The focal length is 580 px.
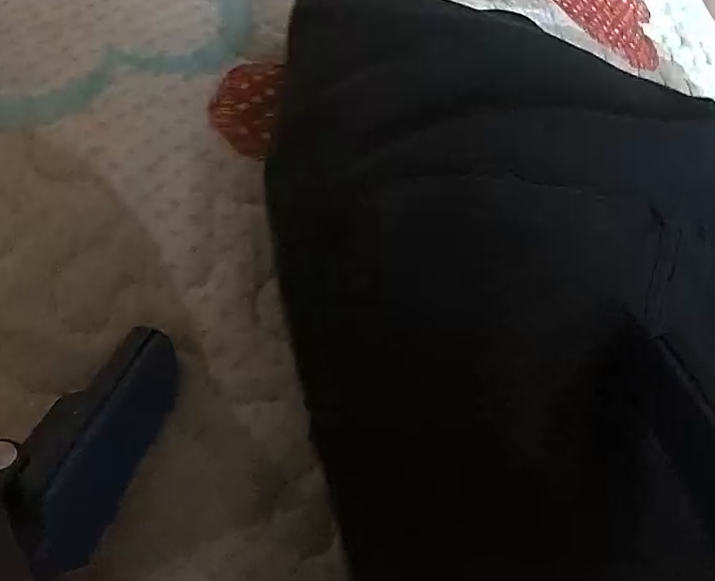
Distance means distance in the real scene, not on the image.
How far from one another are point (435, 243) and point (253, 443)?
2.11 inches

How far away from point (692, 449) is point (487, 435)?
0.035m

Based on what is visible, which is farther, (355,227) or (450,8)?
(450,8)

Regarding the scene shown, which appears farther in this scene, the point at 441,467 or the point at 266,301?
the point at 266,301

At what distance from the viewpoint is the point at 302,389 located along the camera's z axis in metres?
0.121

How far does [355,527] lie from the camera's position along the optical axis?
0.334 ft

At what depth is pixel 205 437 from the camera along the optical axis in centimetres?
11.0

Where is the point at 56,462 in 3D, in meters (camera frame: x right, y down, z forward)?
(-0.044, 0.027, 0.074)

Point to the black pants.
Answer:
[510, 284]

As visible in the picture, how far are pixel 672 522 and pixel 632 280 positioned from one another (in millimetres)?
50

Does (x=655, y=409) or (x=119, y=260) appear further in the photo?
(x=119, y=260)

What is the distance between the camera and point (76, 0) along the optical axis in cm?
13.7

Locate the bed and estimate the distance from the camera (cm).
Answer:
[41, 40], 12.8 cm

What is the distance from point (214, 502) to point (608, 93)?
12.7 centimetres

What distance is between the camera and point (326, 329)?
10.3 centimetres

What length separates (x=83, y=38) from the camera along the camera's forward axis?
0.134m

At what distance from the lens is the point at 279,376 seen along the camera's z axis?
0.120 meters

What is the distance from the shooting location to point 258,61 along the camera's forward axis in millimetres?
152

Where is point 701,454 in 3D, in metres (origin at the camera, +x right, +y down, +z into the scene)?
(0.054, 0.029, 0.079)
